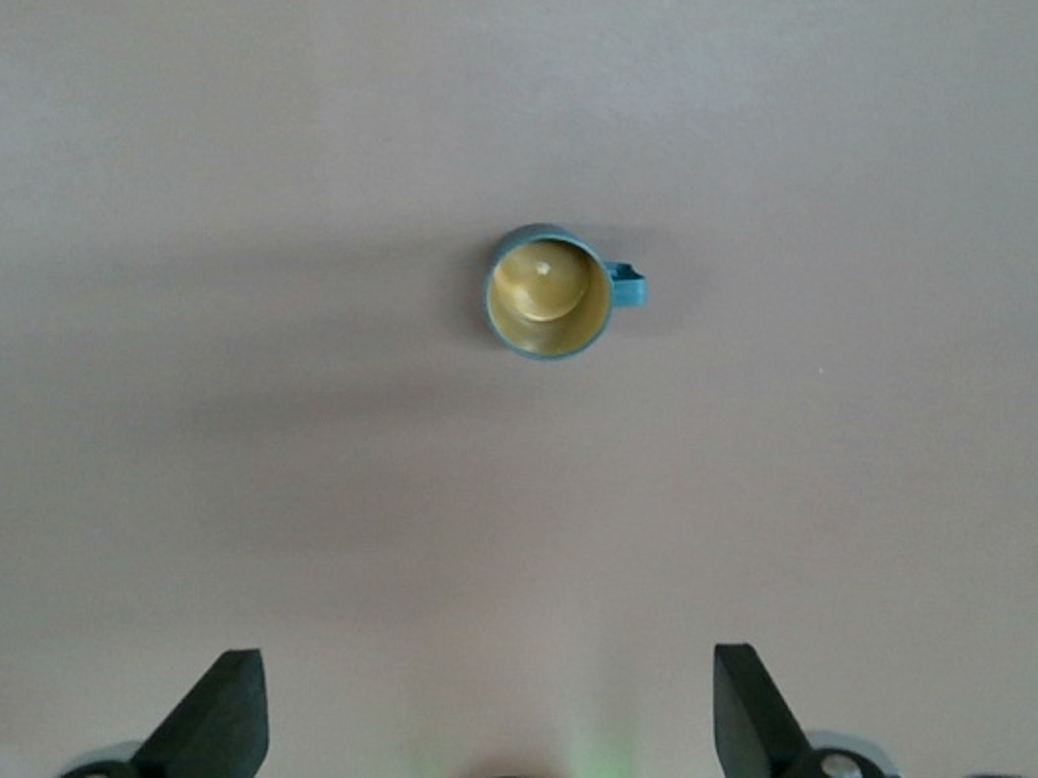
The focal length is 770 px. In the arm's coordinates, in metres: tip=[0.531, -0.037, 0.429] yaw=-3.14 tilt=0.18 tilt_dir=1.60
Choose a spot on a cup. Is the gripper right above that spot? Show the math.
Cup: at (550, 296)
Going straight down, the gripper lands at: (516, 298)
Error right in the image ≈ 0.024 m
Error up in the image ≈ 0.001 m
Image right, in the arm's axes = (cos(yaw), sin(yaw)) = (cos(-3.14), sin(-3.14)) = (-1.000, -0.002)
Image up, in the arm's axes = (-sin(yaw), cos(yaw)) = (0.002, -1.000)
Move = error right × image right + error up × image up = 0.024 × (-1.000, -0.002) + 0.001 × (0.002, -1.000) = (-0.024, -0.001) m
New position = tip + move = (0.531, -0.037) + (-0.024, -0.001) = (0.507, -0.038) m
Length of the move = √((-0.024)² + (-0.001)²) = 0.024 m
Lined up (within 0.02 m)? 0.024 ≥ 0.02, so no
